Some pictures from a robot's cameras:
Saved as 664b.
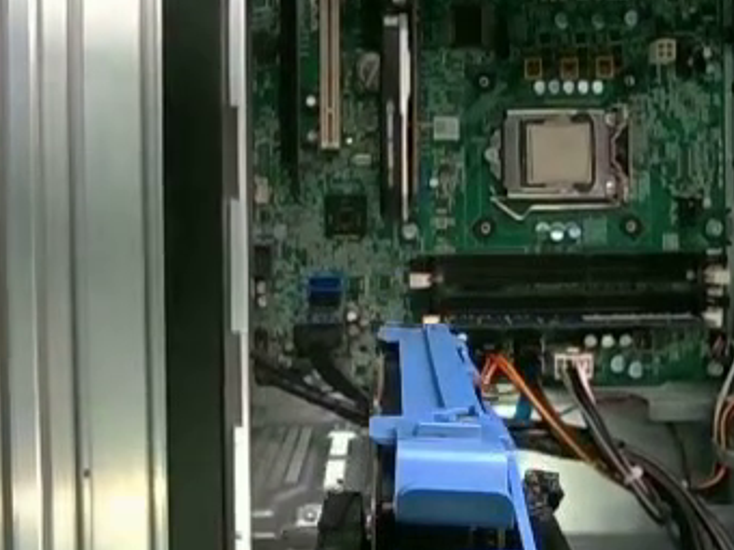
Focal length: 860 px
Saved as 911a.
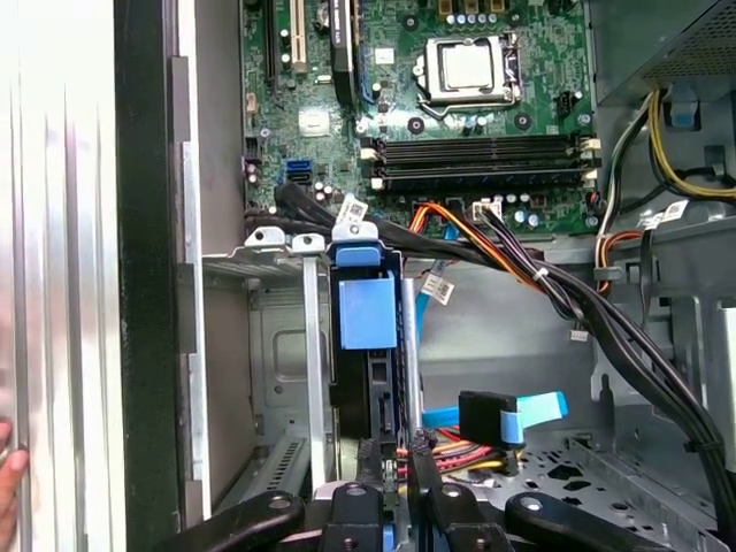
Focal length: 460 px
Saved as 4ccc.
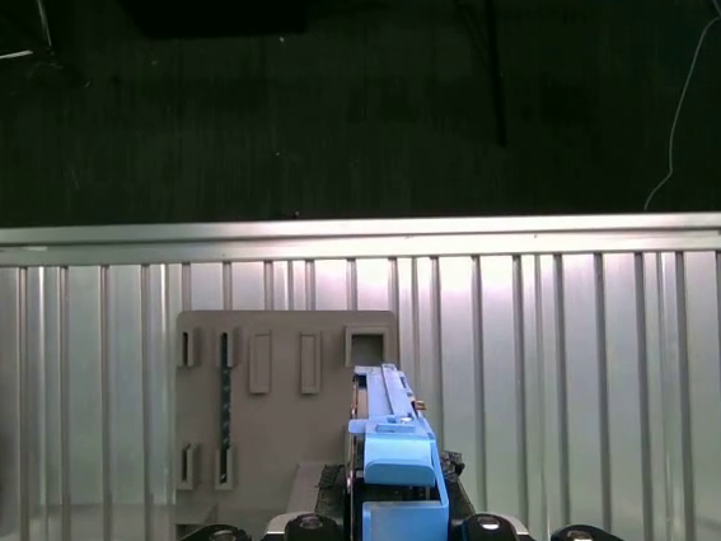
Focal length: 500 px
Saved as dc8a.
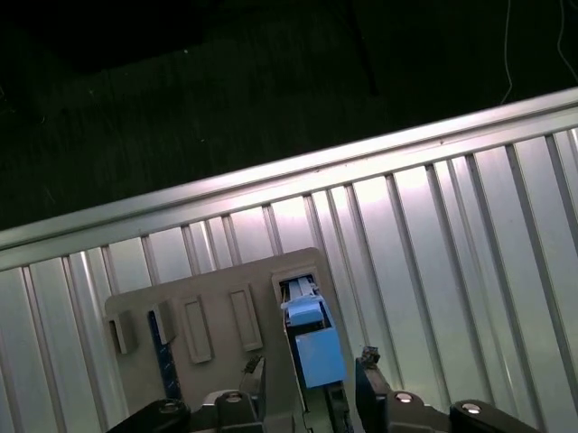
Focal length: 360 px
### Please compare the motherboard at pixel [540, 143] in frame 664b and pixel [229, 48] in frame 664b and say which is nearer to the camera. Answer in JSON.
{"result": "pixel [229, 48] in frame 664b"}

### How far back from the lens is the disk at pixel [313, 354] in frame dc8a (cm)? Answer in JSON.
{"result_cm": 18}

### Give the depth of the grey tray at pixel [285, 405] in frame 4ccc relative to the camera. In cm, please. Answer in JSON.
{"result_cm": 47}

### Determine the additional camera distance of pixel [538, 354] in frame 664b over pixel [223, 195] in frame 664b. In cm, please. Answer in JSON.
{"result_cm": 14}

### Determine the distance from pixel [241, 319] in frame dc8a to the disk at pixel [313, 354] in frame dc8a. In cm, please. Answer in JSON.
{"result_cm": 15}

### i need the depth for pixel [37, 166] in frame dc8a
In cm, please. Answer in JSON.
{"result_cm": 113}

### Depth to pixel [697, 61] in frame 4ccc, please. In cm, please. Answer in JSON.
{"result_cm": 133}

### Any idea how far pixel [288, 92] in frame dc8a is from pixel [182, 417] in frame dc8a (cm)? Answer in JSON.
{"result_cm": 114}

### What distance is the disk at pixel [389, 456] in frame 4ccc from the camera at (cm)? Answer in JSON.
{"result_cm": 13}

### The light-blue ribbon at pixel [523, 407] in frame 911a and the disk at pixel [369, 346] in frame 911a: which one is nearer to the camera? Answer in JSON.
{"result": "light-blue ribbon"}

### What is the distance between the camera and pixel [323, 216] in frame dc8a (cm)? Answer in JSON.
{"result_cm": 34}

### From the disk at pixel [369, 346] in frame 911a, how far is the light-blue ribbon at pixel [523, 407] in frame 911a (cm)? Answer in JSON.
{"result_cm": 6}

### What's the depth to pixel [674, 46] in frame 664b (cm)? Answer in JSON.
{"result_cm": 41}

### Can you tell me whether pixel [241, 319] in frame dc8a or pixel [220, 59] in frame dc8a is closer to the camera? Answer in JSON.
{"result": "pixel [241, 319] in frame dc8a"}

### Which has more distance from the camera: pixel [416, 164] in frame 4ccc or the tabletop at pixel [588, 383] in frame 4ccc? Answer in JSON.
{"result": "pixel [416, 164] in frame 4ccc"}

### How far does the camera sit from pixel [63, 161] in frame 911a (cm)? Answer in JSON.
{"result_cm": 34}

